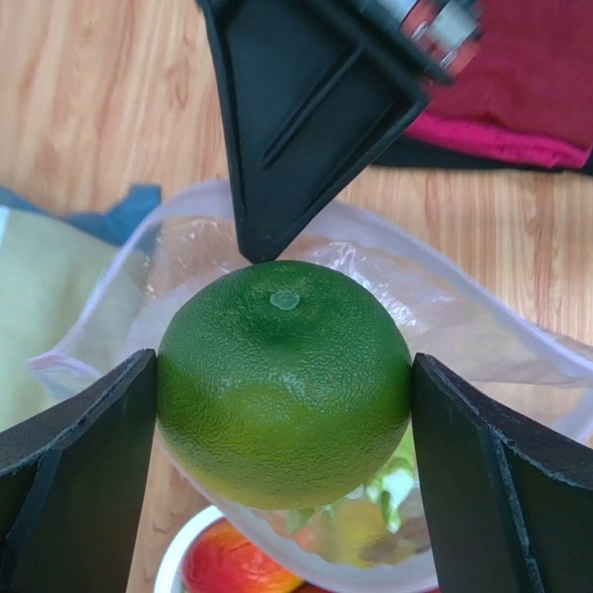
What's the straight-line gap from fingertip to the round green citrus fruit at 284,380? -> 0.014 meters from the fingertips.
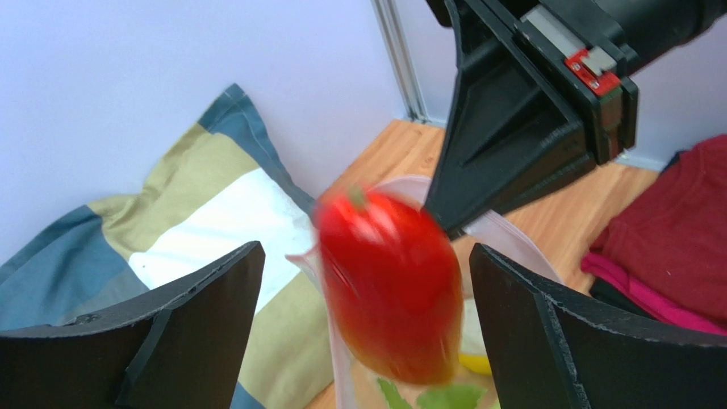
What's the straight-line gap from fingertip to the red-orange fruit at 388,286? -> 0.016 meters from the fingertips.
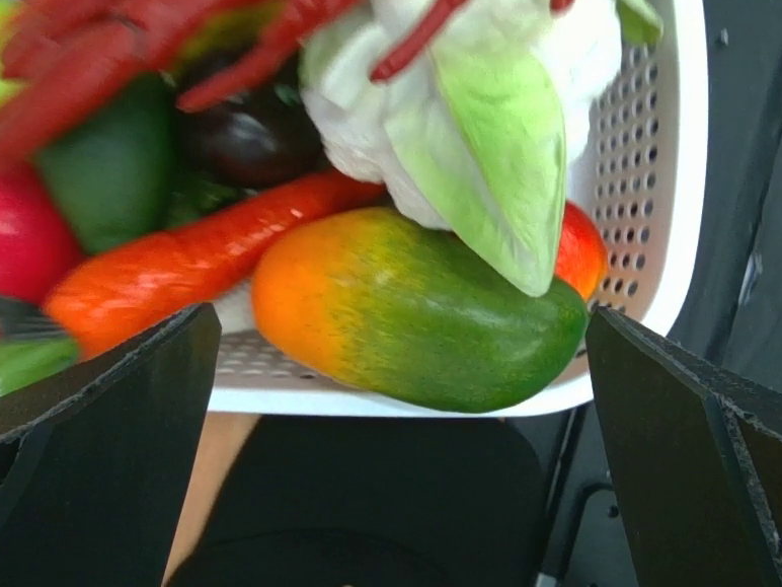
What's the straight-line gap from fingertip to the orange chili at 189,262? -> 0.127 meters from the fingertips.
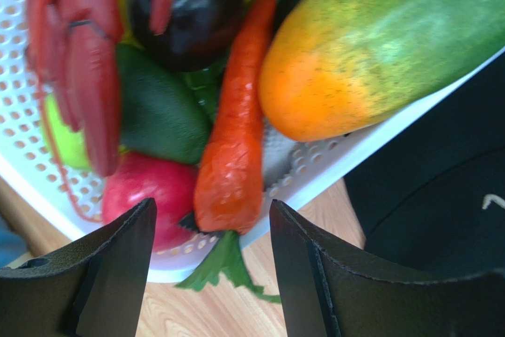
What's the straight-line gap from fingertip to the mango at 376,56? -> 0.094 meters from the fingertips.
